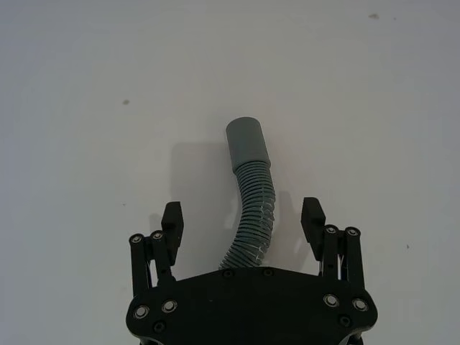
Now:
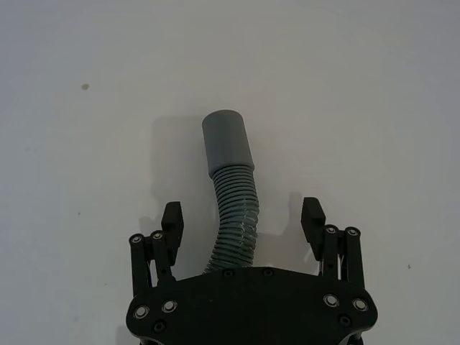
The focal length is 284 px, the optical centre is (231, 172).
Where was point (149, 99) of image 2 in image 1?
[179, 111]
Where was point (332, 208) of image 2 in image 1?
[339, 206]
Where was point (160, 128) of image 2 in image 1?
[188, 135]
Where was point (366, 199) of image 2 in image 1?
[370, 198]
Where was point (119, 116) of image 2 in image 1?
[153, 125]
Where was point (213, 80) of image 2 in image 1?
[234, 95]
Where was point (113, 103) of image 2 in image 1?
[148, 114]
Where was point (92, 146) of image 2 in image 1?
[130, 151]
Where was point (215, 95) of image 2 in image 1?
[236, 108]
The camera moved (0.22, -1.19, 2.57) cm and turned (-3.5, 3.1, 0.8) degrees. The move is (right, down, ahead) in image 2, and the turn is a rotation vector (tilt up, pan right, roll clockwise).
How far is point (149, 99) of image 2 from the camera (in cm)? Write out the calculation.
Same point in image 1: (179, 111)
Lens distortion: small
Corrected for the turn = (179, 111) rotated by (3.5, -3.1, -0.8) degrees = (161, 93)
Shift in x = 161 - 149 = 12 px
Pixels from centre = 161 - 231 = -70 px
Depth = (focal length · move right - pixels from centre · move ahead) / shift = (284 · 0.22 - (-70) · 2.57) / 12 = (62.48 - (-179.9)) / 12 = 242.38 / 12 = 20.2 cm
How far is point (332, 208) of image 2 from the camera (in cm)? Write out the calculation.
Same point in image 1: (339, 206)
Lens distortion: small
Corrected for the turn = (339, 206) rotated by (3.5, -3.1, -0.8) degrees = (322, 187)
Shift in y = 187 - 208 = -21 px
Pixels from centre = 187 - 172 = 15 px
Depth = (focal length · move down - pixels from centre · move ahead) / shift = (284 · (-1.19) - 15 · 2.57) / (-21) = (-337.96 - 38.55) / (-21) = -376.51 / (-21) = 17.9 cm
